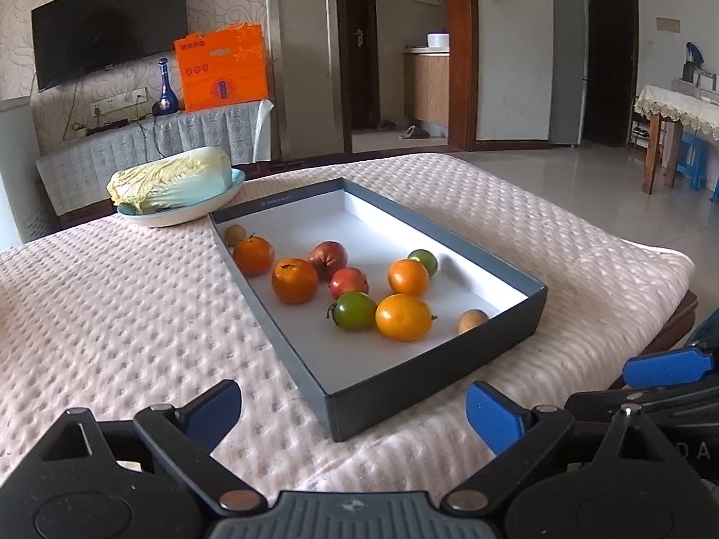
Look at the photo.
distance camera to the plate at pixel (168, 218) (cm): 46.0
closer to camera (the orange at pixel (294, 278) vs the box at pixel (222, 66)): orange
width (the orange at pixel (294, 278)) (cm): 3.8
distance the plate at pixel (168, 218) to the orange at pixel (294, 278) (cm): 27.0
